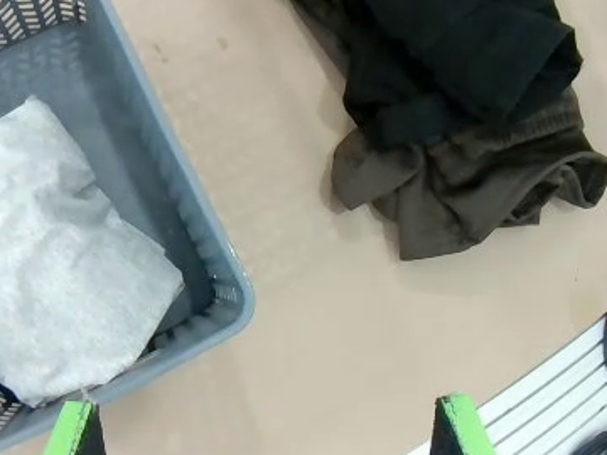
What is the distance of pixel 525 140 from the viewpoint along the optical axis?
0.505m

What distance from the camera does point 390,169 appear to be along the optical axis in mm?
507

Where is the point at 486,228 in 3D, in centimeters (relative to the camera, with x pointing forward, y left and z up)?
(50.8, -15.7, -0.1)

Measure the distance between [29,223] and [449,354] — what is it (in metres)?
0.383

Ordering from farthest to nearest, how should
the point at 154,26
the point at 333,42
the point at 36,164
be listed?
the point at 333,42, the point at 154,26, the point at 36,164

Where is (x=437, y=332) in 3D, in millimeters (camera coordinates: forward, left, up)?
(548, -124, -97)

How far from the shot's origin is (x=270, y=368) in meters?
0.509

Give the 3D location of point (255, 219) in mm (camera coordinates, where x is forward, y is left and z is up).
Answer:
(516, 41, 6)

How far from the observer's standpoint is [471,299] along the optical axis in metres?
0.559

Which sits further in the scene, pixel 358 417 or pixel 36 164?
pixel 358 417

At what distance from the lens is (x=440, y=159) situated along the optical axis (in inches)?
20.29

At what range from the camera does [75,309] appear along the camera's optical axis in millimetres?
373

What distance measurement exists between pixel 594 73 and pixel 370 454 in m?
0.471

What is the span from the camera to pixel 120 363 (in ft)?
1.268

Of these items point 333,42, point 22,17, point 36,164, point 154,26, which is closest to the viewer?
point 36,164

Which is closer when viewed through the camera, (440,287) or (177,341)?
(177,341)

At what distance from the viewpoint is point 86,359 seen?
1.245 feet

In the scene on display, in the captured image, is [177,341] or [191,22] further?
[191,22]

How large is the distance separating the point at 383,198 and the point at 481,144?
0.099 metres

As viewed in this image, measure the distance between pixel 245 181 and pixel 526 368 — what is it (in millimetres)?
330

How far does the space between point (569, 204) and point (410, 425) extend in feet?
0.908

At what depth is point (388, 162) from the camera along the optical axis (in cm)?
50.6

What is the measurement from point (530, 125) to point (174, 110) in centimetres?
30.9
